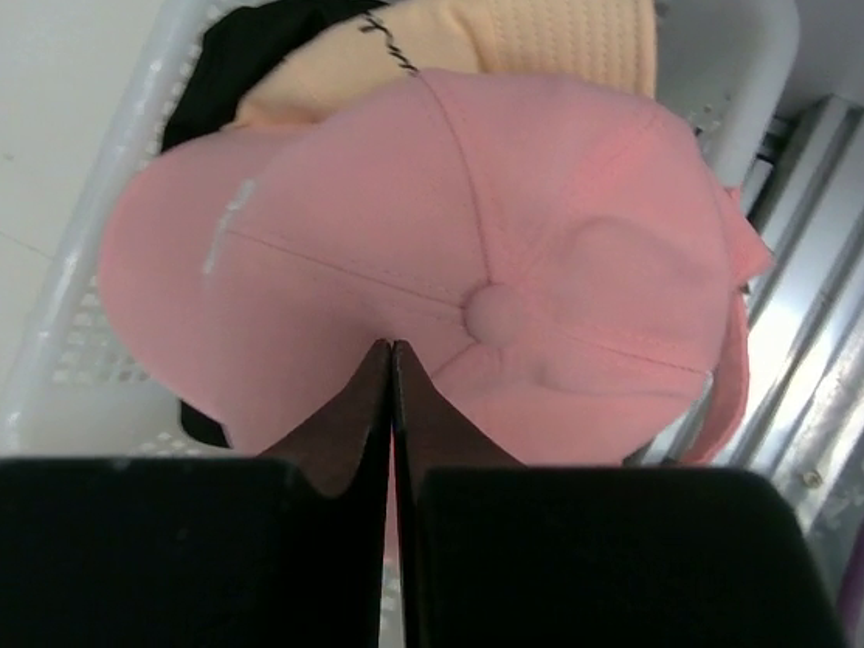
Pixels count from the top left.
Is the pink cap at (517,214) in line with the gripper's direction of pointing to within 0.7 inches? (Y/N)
N
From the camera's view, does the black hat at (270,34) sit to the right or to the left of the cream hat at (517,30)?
left
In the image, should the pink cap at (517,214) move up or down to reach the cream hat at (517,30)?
up
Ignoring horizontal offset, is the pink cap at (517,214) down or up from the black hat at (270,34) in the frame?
down
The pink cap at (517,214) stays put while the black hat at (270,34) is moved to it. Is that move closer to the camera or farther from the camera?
closer
